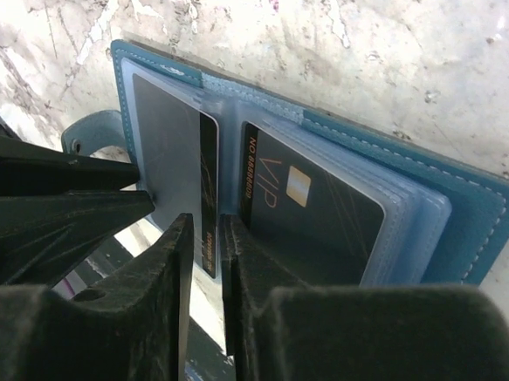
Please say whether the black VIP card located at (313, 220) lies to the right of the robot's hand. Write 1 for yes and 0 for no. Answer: 1
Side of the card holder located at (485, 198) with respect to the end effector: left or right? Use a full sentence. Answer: Compared with the jaws, the card holder located at (485, 198) is off to the right.
